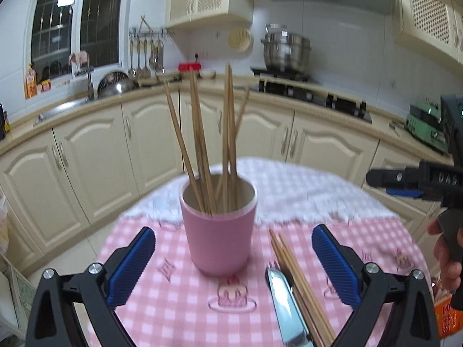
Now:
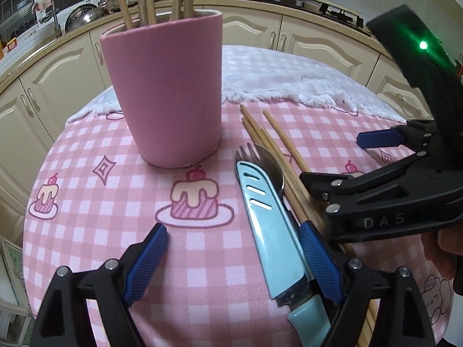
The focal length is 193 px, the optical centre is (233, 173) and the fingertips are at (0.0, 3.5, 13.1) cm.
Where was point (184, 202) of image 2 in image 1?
[226, 297]
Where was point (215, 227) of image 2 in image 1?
[245, 312]
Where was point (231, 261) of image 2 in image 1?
[254, 329]
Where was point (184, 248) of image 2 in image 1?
[226, 322]
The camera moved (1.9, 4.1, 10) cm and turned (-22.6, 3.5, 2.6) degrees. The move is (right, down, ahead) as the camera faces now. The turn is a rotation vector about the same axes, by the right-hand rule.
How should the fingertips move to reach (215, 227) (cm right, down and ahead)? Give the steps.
Match in image 1: (245, 312)
Lens distortion: too large to triangulate
Depth ≈ 12.5 cm
Right of the camera = (x - centre x) * depth / focal length = (215 - 233) * 12.5 / 193 = -1.2 cm
Down from the camera = (y - centre y) * depth / focal length = (227 - 173) * 12.5 / 193 = 3.5 cm
Offset = (right, down, depth) - fingertips = (-1.2, 3.5, 12.5) - (0.0, 3.5, 13.1) = (-1.2, 0.0, -0.6) cm
Would the fingertips close on that exact spot? yes
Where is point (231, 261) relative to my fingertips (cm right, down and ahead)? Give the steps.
Match in image 1: (254, 329)
Lens distortion: too large to triangulate
Depth ≈ 11.2 cm
Right of the camera ≈ -0.1 cm
Down from the camera ≈ 5.5 cm
Offset = (right, down, depth) - fingertips = (-0.1, 5.5, 11.2) - (0.0, 3.5, 13.1) = (-0.1, 2.0, -1.9) cm
Would the fingertips close on that exact spot? maybe
